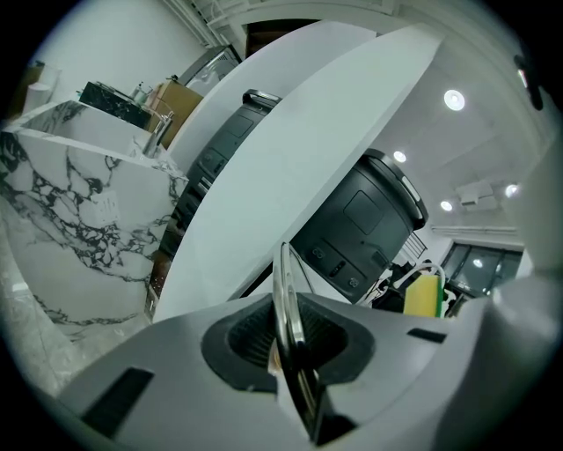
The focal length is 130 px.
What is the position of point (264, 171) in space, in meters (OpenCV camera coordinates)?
(-0.039, -0.114, 0.260)

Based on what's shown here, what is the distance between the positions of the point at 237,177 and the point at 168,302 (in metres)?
0.499

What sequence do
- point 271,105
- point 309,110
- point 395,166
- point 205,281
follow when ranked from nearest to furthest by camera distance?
1. point 309,110
2. point 205,281
3. point 395,166
4. point 271,105

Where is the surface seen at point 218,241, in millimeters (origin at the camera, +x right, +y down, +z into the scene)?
(-149, 35, 287)

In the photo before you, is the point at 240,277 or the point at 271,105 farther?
the point at 271,105

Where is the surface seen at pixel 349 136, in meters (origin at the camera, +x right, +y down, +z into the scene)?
(0.131, -0.177, 0.217)

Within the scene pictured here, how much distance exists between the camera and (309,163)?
0.779 feet

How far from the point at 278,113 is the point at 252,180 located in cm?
17.4

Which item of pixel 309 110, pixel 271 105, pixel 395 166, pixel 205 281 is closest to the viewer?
pixel 309 110

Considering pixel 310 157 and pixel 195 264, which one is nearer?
pixel 310 157

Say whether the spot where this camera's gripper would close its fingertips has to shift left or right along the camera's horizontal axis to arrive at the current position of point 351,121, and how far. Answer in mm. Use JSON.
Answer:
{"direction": "right", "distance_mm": 132}

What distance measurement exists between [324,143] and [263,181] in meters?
0.144

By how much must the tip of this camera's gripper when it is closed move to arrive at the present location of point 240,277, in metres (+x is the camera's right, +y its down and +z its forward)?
(-0.101, 0.057, 0.163)

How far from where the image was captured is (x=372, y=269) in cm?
52.6

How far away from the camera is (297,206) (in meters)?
0.244

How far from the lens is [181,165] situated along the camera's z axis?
2.440 ft

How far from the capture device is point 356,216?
1.632ft

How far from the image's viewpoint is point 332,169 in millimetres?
227

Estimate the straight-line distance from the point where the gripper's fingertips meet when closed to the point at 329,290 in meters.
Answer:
0.358

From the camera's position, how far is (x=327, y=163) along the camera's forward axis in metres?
0.229

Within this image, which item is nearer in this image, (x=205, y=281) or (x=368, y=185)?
(x=205, y=281)

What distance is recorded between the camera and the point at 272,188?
25.6 cm

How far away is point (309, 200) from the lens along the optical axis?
0.238m

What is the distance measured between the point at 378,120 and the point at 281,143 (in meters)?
0.221

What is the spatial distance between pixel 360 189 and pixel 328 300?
1.736ft

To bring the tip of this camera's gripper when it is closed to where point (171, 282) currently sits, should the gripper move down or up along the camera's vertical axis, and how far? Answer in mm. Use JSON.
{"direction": "down", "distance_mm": 129}

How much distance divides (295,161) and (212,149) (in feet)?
2.284
